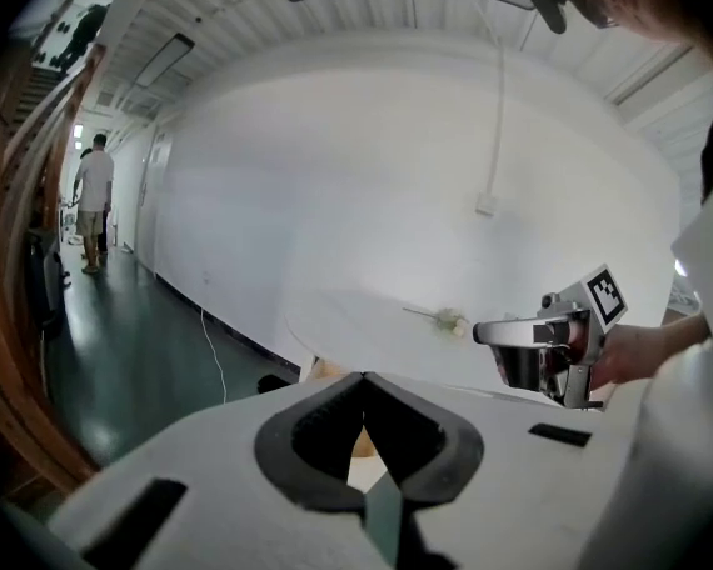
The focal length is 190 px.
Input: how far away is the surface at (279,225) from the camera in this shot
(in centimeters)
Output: 109.2 cm
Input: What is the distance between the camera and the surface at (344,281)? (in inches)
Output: 40.7 in
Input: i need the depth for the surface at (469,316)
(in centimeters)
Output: 87.9 cm
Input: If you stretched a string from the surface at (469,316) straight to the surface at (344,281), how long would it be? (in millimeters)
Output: 691 mm
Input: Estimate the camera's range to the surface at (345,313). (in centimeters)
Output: 66.4 cm
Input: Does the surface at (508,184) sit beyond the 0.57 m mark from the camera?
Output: yes
